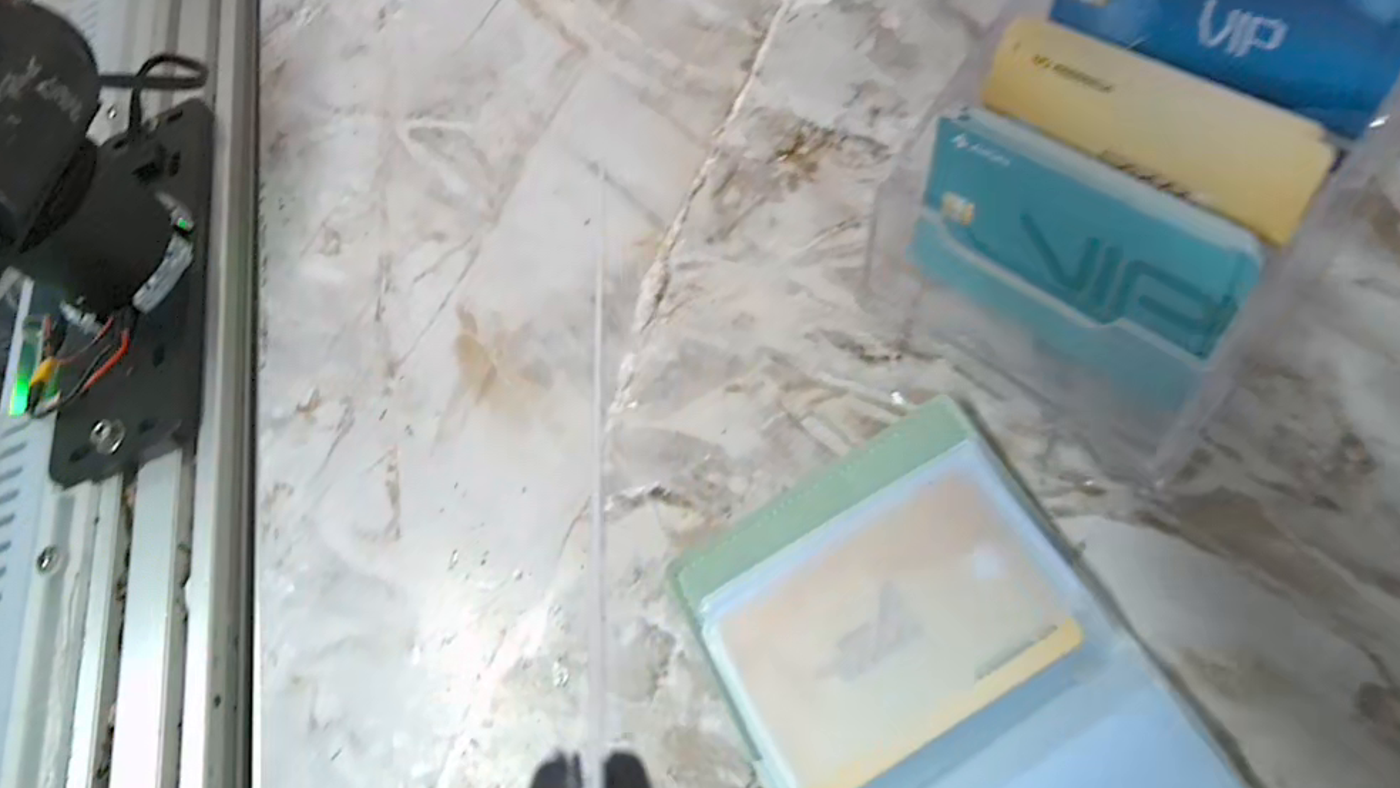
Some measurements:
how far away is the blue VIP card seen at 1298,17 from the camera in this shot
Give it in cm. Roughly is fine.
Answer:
approx. 26cm
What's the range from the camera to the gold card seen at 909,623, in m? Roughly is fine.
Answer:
approx. 0.27m
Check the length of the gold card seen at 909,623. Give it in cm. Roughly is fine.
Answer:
approx. 9cm
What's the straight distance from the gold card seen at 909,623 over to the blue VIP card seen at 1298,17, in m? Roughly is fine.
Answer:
approx. 0.19m
